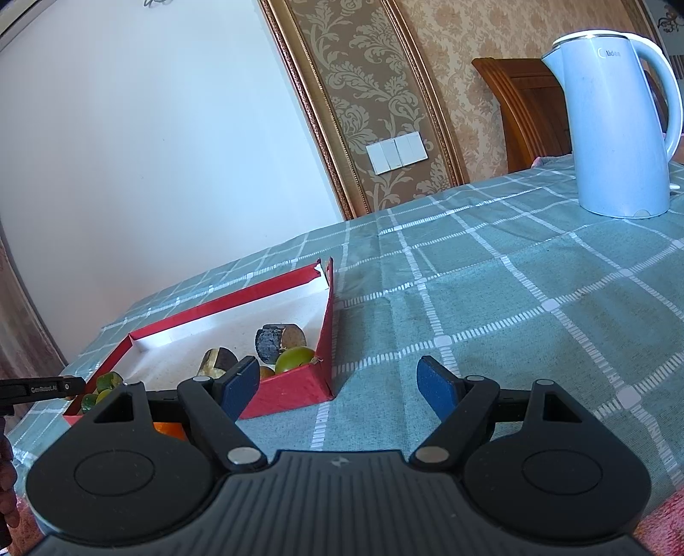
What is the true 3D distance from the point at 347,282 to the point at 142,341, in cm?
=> 30.9 cm.
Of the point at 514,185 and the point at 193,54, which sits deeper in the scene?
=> The point at 193,54.
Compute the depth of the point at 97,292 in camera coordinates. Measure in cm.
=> 88.1 cm.
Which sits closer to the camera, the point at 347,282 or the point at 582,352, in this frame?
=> The point at 582,352.
